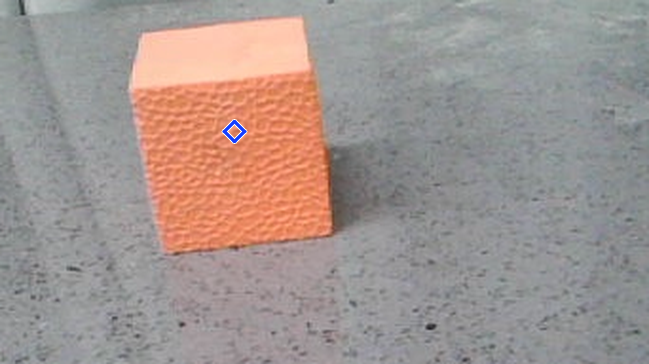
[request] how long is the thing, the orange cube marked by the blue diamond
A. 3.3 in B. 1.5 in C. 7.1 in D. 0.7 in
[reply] A.
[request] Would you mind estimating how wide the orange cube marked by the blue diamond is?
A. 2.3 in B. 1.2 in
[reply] A.
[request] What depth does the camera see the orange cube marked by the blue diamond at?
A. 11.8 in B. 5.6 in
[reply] A.
